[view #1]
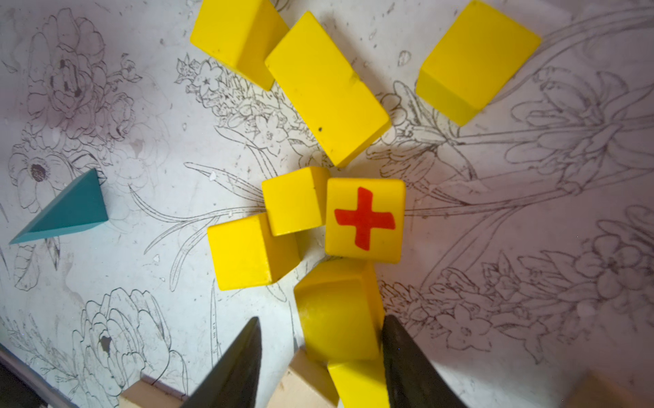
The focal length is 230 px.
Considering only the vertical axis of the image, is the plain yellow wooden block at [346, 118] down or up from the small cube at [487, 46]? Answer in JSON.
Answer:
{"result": "down"}
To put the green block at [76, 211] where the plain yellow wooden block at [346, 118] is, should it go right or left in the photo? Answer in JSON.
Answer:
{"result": "right"}
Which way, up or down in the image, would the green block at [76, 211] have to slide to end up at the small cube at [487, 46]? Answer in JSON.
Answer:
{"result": "up"}
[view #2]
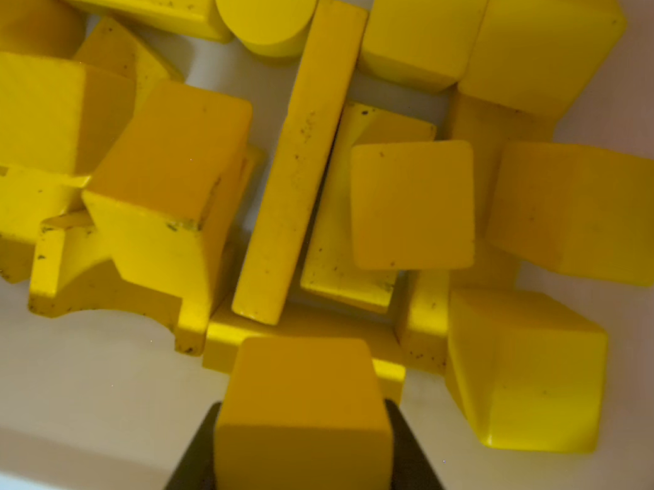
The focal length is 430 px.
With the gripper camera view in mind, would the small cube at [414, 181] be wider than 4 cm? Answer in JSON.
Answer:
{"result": false}
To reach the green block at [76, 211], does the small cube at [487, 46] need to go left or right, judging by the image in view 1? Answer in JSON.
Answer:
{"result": "left"}
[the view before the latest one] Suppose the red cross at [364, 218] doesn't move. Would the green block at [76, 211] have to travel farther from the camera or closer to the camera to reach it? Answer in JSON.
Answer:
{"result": "closer"}
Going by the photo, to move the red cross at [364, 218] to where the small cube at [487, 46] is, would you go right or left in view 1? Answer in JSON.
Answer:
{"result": "right"}
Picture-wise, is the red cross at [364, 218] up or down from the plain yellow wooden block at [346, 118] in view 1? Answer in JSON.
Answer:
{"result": "down"}
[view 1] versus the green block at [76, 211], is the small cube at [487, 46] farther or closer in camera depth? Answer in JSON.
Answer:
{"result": "closer"}
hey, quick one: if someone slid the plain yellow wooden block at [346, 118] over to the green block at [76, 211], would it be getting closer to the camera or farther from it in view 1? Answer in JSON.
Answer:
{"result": "farther"}
